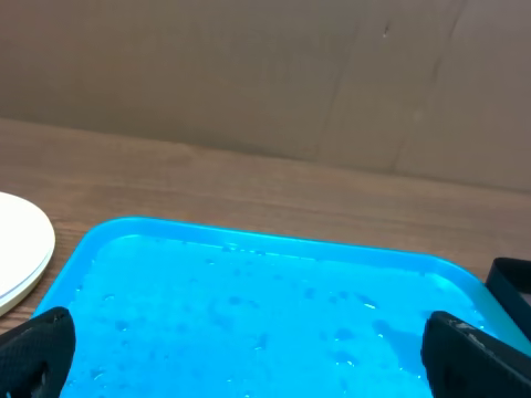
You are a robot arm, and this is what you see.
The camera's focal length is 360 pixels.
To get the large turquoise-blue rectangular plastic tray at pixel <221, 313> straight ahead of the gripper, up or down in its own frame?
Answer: It's down in the gripper's frame.
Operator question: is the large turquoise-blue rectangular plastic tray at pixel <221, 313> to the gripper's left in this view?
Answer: Yes
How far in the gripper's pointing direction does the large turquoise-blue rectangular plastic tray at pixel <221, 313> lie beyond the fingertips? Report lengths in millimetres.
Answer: 158 mm or so.
